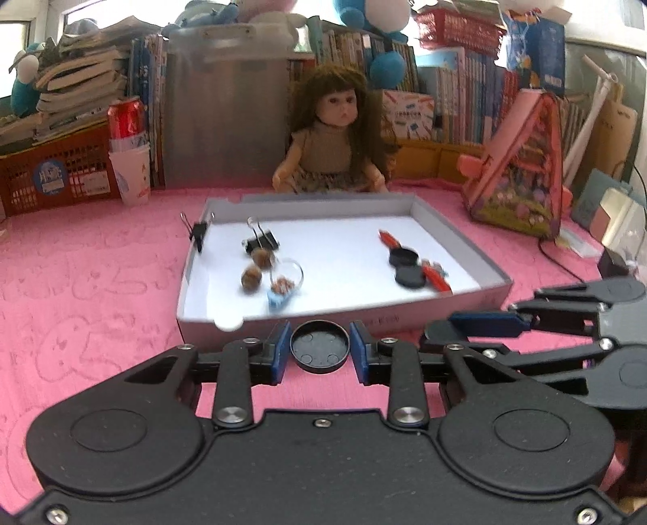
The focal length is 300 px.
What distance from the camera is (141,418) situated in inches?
2.00

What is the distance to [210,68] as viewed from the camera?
43.2cm

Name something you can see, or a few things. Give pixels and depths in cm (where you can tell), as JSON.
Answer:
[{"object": "small glass jar", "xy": [285, 283]}, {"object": "red pen", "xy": [434, 279], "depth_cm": 29.0}, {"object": "black cap", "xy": [319, 350], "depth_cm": 14.7}, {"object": "doll", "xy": [335, 141], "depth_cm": 46.1}, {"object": "grey box", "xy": [491, 294], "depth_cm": 25.0}, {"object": "binder clip", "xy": [262, 242], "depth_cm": 32.2}]

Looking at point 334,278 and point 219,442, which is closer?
point 219,442

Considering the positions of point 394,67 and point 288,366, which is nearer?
point 288,366

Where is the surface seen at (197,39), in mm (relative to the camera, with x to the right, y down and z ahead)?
(-224, -385, 401)

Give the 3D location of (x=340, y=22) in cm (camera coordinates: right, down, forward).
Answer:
(3.5, -46.3, 46.7)

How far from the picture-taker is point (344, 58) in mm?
510

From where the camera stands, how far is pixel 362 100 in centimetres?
43.6

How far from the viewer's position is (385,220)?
42.1 cm

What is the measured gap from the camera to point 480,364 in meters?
0.082

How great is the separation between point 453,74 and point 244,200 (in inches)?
19.71

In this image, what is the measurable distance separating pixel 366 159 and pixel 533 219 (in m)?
0.309

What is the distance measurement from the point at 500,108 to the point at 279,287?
693 millimetres

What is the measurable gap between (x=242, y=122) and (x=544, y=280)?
540 mm

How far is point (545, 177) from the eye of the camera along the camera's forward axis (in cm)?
39.0

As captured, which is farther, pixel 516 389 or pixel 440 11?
pixel 440 11

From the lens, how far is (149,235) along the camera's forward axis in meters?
0.350
